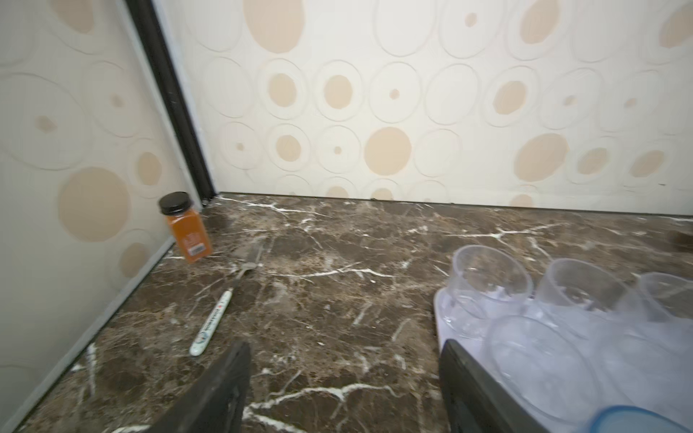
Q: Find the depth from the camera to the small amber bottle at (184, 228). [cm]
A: Approximately 37.3cm.
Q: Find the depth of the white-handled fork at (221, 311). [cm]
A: Approximately 33.0cm.
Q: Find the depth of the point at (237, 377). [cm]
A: Approximately 8.3cm.
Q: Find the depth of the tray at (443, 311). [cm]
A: Approximately 33.9cm.
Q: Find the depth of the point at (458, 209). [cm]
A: Approximately 54.4cm.
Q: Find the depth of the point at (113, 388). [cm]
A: Approximately 26.9cm.
